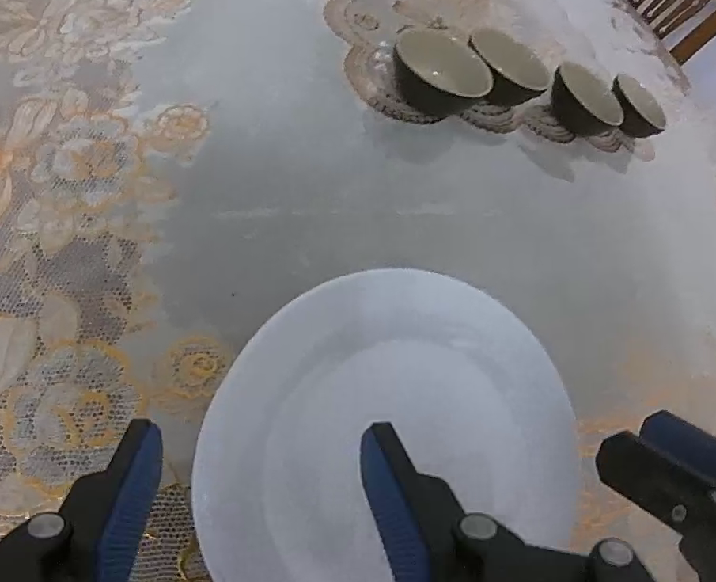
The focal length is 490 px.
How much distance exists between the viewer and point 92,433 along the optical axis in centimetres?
15.2

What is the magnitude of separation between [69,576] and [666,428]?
196 millimetres

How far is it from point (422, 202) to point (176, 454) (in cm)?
16.6

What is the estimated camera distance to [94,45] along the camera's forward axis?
0.226m

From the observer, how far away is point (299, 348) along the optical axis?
16.1cm

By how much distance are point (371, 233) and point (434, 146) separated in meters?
0.077

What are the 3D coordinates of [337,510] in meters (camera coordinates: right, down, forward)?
(-0.005, 0.073, 0.150)

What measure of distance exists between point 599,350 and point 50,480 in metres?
0.270

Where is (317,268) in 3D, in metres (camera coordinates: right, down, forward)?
(-0.017, -0.010, 0.210)

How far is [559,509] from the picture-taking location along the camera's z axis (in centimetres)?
16.9

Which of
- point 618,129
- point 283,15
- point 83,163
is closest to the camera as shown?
point 83,163

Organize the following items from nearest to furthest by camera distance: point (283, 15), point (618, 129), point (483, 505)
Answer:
point (483, 505) < point (283, 15) < point (618, 129)

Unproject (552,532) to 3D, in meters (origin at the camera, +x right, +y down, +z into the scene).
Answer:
(0.082, 0.092, 0.165)

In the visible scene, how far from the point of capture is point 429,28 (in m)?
0.323

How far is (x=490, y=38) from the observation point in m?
0.290

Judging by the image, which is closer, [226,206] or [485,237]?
[226,206]

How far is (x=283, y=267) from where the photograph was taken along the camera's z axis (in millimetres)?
204

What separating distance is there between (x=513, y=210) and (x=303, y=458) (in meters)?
0.184

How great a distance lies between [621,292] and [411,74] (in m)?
0.179

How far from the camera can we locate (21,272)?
0.165 meters

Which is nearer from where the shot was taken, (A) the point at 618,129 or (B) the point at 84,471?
(B) the point at 84,471

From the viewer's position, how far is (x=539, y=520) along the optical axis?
0.167 meters
